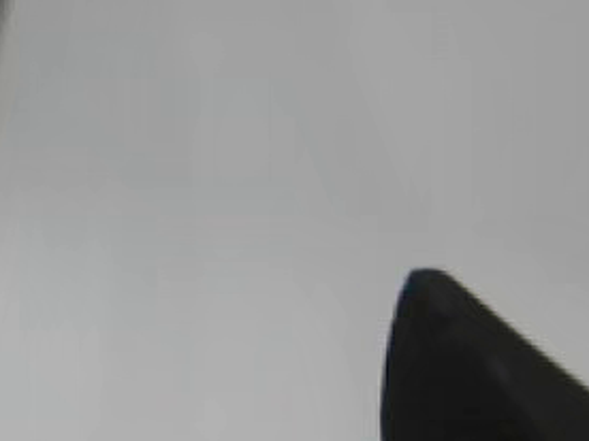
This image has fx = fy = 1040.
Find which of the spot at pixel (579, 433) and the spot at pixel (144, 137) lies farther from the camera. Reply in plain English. The spot at pixel (144, 137) sits farther back.
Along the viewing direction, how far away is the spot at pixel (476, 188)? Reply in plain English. Roughly 43.8 cm.
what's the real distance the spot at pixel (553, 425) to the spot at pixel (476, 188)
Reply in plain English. Around 35.3 cm, point to point.
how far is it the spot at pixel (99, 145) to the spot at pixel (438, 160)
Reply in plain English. I get 14.0 cm.
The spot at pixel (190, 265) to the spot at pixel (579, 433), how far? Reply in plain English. Around 30.3 cm, point to point.
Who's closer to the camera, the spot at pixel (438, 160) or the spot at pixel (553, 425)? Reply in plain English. Closer: the spot at pixel (553, 425)
